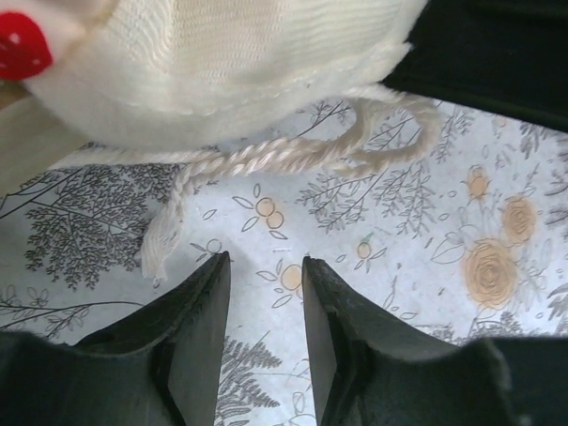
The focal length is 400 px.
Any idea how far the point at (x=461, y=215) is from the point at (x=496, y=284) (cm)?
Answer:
4.8cm.
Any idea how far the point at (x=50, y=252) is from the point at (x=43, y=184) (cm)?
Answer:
2.9cm.
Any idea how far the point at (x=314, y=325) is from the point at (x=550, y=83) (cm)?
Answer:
8.4cm.
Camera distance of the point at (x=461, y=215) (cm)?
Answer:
24.1cm.
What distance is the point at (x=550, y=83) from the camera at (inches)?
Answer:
3.7in.
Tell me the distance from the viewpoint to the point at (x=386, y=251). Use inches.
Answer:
8.6in.
